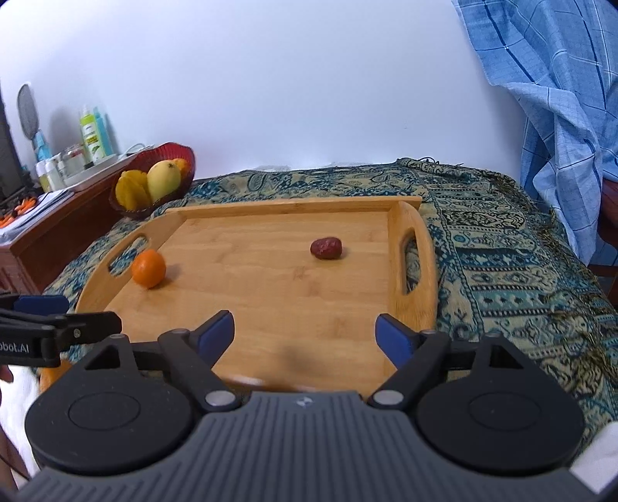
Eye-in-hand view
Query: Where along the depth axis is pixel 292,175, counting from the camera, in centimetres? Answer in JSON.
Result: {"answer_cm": 52.4}
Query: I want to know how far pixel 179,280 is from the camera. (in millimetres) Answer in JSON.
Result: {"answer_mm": 292}
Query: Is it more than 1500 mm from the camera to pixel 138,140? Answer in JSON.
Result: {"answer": false}
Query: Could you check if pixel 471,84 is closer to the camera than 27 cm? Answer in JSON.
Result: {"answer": false}
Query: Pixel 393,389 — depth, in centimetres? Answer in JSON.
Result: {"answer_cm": 6.1}
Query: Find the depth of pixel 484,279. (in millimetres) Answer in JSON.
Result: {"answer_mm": 231}
